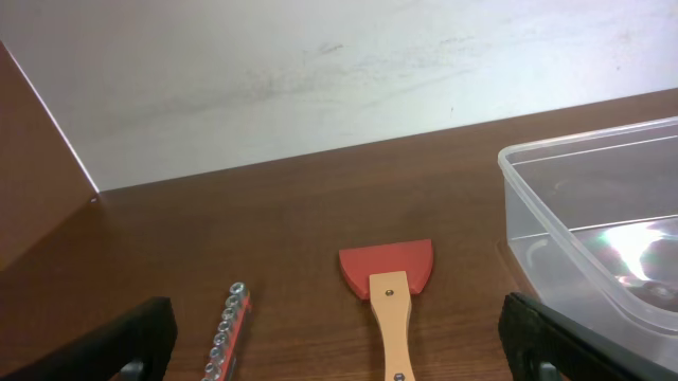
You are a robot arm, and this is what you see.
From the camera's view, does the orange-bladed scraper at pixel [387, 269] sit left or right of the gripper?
right
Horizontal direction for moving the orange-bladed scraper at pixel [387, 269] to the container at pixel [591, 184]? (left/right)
right
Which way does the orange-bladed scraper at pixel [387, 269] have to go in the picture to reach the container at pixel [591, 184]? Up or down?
up
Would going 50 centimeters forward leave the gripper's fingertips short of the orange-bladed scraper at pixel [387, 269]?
nope
